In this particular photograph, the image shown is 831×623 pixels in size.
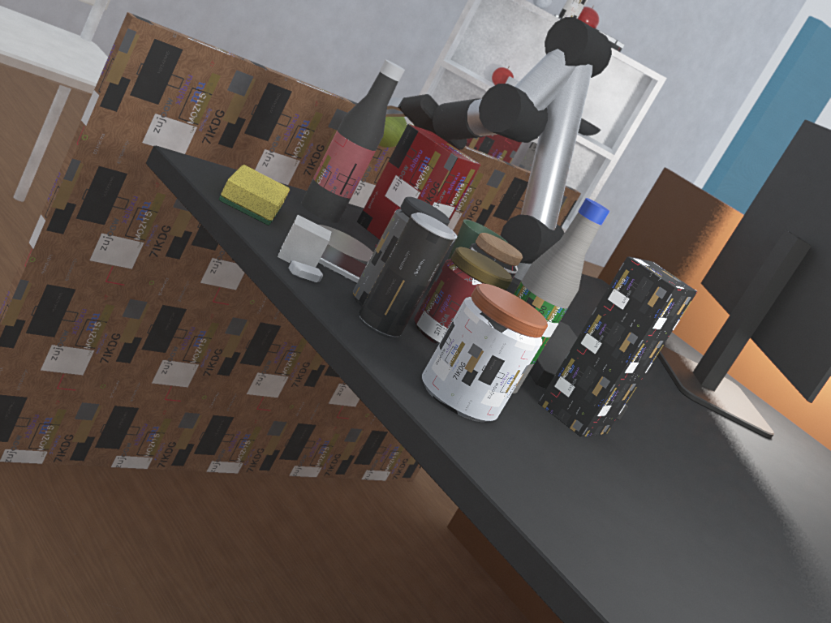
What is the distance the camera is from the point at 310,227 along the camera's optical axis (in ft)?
4.049

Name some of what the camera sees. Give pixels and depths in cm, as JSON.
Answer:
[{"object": "box", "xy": [617, 346], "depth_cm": 116.8}, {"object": "can", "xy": [406, 275], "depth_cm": 113.6}]

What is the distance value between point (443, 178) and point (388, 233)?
0.989 feet

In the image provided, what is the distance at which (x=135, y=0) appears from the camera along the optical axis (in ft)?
13.137

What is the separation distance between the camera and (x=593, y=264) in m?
6.254

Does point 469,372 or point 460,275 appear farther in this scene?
point 460,275

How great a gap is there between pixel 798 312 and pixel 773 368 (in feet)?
1.065

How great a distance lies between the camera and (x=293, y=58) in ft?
14.744

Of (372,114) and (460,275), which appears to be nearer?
(460,275)

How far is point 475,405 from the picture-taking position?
3.456ft

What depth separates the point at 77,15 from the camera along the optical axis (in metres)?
3.918

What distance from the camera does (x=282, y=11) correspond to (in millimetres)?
4353

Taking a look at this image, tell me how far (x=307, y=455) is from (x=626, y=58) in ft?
5.221

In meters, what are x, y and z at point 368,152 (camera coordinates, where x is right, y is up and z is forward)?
(-0.065, 0.218, 1.458)

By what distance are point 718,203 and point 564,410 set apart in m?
0.929

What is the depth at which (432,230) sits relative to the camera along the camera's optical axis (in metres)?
1.122

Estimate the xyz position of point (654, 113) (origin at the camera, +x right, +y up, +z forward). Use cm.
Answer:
(132.6, 109.6, 588.7)

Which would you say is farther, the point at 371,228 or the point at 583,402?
the point at 371,228
